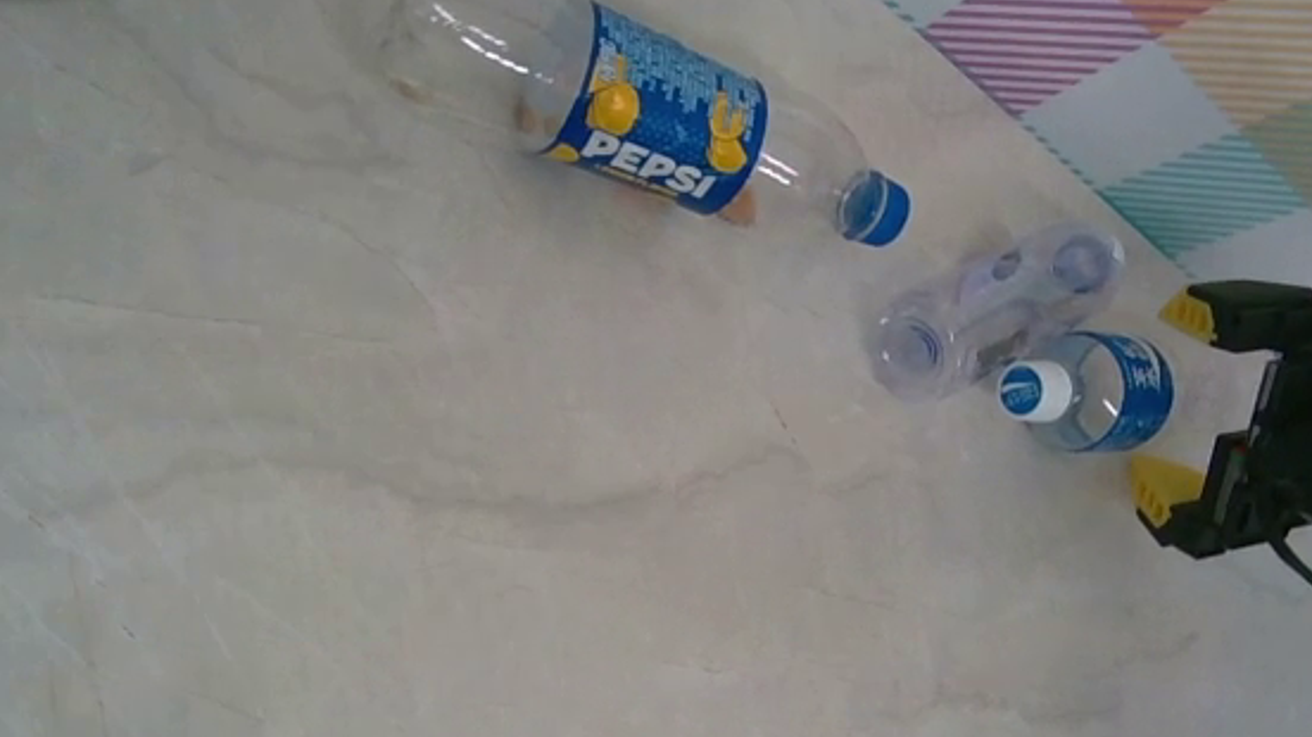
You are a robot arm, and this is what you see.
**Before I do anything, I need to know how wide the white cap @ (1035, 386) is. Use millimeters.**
Maybe 35mm.

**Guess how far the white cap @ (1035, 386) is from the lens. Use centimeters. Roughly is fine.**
Maybe 46cm.

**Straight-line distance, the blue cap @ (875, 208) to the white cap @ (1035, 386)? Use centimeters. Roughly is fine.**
~13cm

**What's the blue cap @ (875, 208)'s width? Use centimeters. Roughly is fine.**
Close to 3cm.

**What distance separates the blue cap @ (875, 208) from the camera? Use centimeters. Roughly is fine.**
Approximately 41cm.

